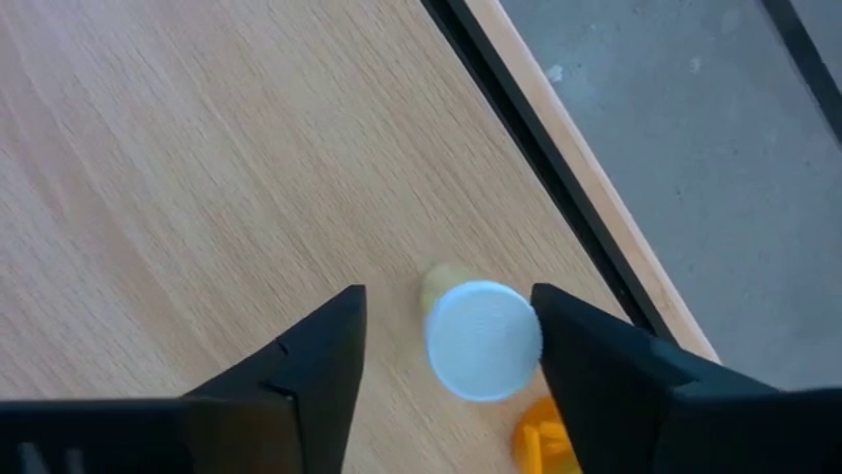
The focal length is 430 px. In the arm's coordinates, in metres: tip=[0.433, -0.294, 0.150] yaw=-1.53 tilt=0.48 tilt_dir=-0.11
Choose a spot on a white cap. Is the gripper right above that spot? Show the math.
White cap: at (483, 328)
Spot straight below the gripper: (459, 308)
Error right in the picture ≈ 0.003 m
Error up in the picture ≈ -0.003 m
Picture right, in the arm's axes = (cos(yaw), sin(yaw)) = (cos(-1.53), sin(-1.53)) = (0.041, -0.999)
Picture up, in the arm's axes = (-sin(yaw), cos(yaw)) = (0.999, 0.041)
Move = error right · picture right + error up · picture up = 0.003 · (0.041, -0.999) + (-0.003) · (0.999, 0.041) = (-0.003, -0.003) m
Goal = tip + move = (0.433, -0.294) + (-0.003, -0.003) = (0.430, -0.297) m
Length of the move = √((-0.003)² + (-0.003)²) = 0.004 m
Lined up (within 0.02 m)? 0.004 < 0.02, so yes
